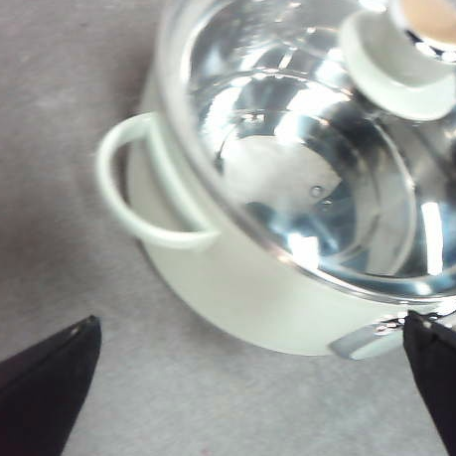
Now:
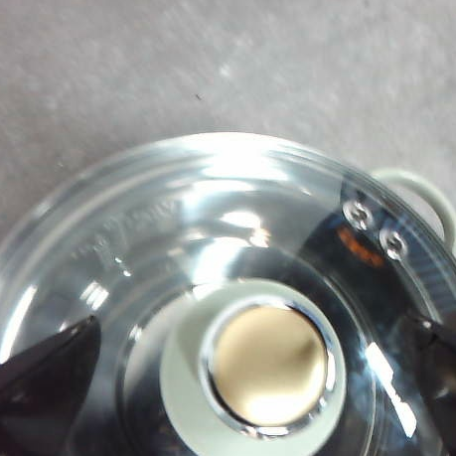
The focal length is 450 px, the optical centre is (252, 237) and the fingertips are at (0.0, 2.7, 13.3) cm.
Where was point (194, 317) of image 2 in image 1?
[370, 17]
